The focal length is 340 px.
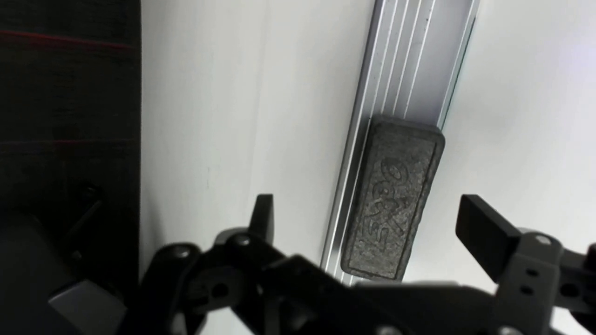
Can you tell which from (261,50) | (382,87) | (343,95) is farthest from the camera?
(261,50)

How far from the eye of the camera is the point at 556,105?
0.701 ft

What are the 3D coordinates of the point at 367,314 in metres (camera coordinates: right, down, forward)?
(0.014, 0.032, 0.074)

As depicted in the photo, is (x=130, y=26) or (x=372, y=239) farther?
(x=130, y=26)

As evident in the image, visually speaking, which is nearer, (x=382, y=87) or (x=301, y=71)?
(x=382, y=87)

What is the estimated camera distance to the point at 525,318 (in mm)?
73

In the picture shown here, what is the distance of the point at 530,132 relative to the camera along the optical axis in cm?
22.5

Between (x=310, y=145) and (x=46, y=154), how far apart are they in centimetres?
97.9

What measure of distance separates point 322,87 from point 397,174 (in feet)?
0.555

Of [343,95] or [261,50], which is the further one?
[261,50]

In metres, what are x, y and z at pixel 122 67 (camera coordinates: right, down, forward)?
(-0.545, -0.309, 1.042)

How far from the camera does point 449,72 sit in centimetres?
24.8

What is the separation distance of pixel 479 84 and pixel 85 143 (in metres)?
1.135

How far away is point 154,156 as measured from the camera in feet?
3.273

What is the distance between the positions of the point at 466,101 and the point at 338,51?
0.147 m

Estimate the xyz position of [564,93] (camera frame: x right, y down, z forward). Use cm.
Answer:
(16.2, -4.6, 21.0)

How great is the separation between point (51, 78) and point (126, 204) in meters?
0.449

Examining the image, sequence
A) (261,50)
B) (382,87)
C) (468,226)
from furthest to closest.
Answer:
(261,50) → (382,87) → (468,226)

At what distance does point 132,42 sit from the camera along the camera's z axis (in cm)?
103.4

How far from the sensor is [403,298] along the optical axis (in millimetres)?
91

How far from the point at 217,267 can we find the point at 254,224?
0.022 meters

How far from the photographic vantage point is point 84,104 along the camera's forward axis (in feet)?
3.348

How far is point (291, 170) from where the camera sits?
0.434 m
